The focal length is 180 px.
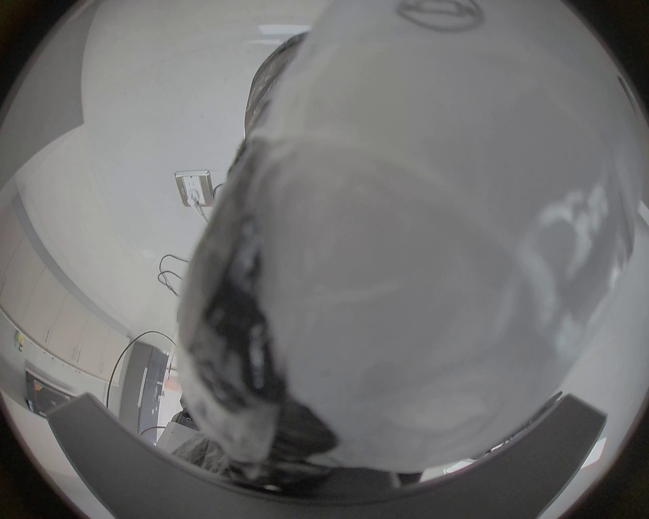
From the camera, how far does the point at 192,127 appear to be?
0.973 ft

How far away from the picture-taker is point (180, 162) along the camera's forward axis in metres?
0.351

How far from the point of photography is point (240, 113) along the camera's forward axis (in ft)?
0.985

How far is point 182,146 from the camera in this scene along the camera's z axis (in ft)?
1.057

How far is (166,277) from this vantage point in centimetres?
69.2

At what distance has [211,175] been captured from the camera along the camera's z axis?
0.400 metres

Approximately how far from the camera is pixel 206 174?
394 millimetres

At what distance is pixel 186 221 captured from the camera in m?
0.494

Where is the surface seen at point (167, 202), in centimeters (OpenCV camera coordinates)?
(-50.7, -18.6, 42.9)

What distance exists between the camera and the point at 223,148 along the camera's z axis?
1.163 ft
